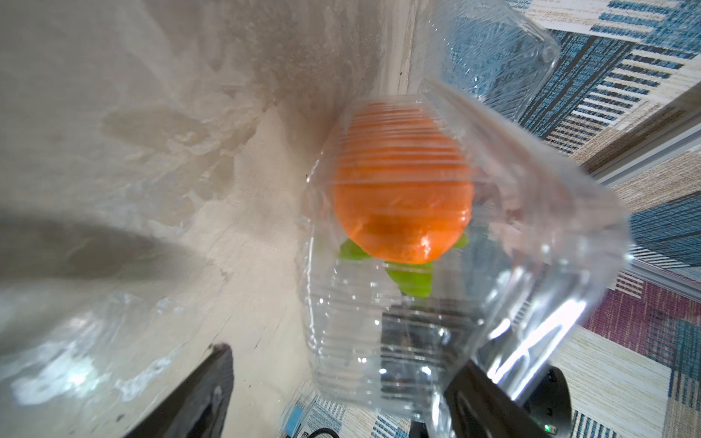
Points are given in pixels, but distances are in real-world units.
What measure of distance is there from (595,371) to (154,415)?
3.326 feet

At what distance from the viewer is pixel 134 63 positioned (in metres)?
0.057

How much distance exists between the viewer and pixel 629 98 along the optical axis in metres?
0.402

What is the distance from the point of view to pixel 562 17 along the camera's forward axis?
13.57 inches

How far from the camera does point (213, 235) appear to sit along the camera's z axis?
103mm

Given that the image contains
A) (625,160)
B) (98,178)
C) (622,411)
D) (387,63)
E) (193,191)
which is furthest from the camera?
(622,411)

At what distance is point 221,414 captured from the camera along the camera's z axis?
82 millimetres

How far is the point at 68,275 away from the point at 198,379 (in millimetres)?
43

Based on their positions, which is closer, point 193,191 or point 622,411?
point 193,191

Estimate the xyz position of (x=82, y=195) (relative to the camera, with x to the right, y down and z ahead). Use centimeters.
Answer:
(-6.6, -0.5, 5.8)

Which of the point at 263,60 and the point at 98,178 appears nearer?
the point at 98,178

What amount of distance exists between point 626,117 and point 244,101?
1.992ft

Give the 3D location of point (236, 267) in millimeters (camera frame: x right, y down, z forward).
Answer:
(-60, 24, 128)

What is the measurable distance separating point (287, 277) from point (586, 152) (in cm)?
64.4

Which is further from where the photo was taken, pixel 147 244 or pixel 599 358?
pixel 599 358

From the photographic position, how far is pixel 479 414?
77 mm

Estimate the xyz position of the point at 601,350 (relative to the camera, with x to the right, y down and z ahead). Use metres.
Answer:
(0.683, 0.335, 0.718)

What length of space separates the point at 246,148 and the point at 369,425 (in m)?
0.899

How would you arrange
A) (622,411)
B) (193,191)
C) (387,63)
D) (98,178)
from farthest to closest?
1. (622,411)
2. (387,63)
3. (193,191)
4. (98,178)

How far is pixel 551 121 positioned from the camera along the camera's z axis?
498mm

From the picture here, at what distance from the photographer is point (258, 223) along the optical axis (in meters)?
0.130

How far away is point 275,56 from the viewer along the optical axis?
3.81 inches

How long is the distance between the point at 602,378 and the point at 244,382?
946 mm
